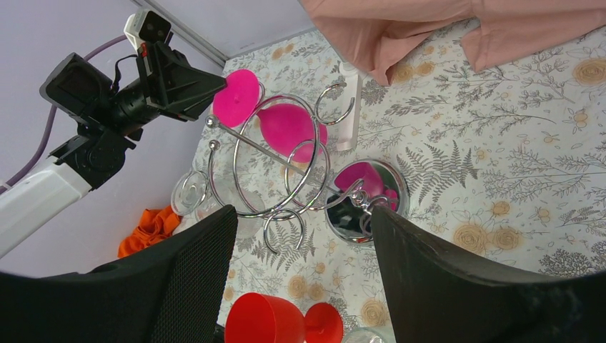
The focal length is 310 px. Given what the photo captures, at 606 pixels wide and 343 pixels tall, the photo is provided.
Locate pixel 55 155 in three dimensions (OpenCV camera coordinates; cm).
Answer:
(-33.0, -2.6, 40.2)

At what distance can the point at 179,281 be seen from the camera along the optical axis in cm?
8.4

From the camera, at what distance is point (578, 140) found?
375mm

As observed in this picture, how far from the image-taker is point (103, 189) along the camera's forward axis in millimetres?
755

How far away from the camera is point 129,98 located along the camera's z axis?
1.365 ft

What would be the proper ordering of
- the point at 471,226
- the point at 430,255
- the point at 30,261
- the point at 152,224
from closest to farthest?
the point at 430,255, the point at 471,226, the point at 30,261, the point at 152,224

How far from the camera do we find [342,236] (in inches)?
19.75

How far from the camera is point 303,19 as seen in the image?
0.77m

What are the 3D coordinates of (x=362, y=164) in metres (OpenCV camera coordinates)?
(0.096, -0.017, 0.523)

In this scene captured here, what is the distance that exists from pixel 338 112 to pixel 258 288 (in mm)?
378

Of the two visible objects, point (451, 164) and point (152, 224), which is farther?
point (152, 224)

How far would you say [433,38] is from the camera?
1.801ft

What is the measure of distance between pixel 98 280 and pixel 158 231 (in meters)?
0.83

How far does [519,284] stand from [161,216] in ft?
2.88

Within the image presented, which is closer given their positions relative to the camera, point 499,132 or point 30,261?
point 499,132

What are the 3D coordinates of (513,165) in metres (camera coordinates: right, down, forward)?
(0.277, -0.013, 0.408)

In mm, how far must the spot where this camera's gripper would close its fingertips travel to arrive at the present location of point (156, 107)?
325

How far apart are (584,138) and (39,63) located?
3.207ft

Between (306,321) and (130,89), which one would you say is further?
(306,321)

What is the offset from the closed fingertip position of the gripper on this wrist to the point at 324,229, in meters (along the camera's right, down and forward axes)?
(0.033, 0.079, 0.400)

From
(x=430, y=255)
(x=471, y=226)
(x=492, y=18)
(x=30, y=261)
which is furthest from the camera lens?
(x=30, y=261)

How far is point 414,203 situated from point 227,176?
0.48 meters

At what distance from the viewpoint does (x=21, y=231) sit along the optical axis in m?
0.37

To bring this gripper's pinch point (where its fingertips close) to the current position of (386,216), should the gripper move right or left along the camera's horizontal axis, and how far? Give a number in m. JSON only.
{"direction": "right", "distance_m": 0.034}

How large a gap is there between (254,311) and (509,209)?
0.35 metres

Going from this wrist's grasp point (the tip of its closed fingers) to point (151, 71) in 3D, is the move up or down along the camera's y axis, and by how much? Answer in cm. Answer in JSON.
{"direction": "up", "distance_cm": 15.0}

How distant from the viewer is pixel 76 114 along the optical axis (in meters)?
0.40
